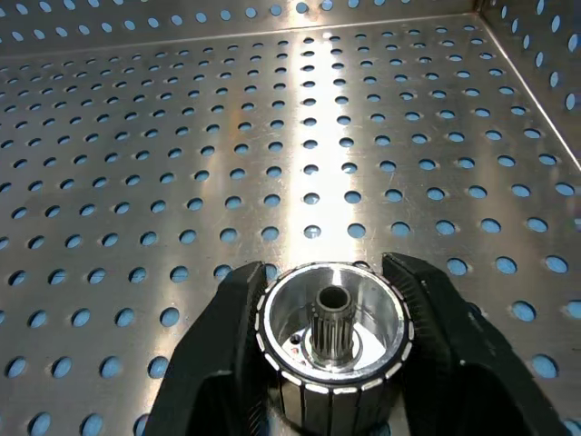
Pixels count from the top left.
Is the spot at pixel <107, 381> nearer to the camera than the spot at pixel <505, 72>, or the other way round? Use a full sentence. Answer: From the camera's viewpoint, the closer of the spot at pixel <505, 72> and the spot at pixel <107, 381> is the spot at pixel <107, 381>.
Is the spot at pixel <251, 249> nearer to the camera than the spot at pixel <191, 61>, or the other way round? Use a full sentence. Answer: From the camera's viewpoint, the closer of the spot at pixel <191, 61> and the spot at pixel <251, 249> is the spot at pixel <251, 249>.
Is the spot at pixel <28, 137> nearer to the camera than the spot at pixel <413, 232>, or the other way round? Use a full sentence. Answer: From the camera's viewpoint, the closer of the spot at pixel <413, 232> and the spot at pixel <28, 137> is the spot at pixel <413, 232>.
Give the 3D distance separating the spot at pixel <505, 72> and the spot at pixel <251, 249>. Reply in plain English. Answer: Straight-line distance, the spot at pixel <505, 72> to the spot at pixel <251, 249>: 173 millimeters.
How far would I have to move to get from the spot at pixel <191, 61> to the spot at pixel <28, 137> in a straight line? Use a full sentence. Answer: From the spot at pixel <191, 61> to the spot at pixel <28, 137> it is 106 millimeters.
